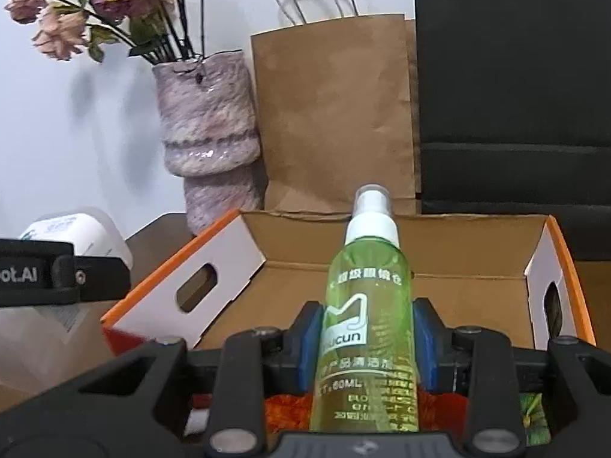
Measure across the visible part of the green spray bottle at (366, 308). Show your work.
Actual span ≈ 2.5 cm
Endpoints: (325, 308), (411, 308)
Span in pixels = 411 - 325 = 86 px
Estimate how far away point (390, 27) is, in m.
0.486
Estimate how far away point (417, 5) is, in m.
0.418
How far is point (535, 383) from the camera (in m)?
0.087
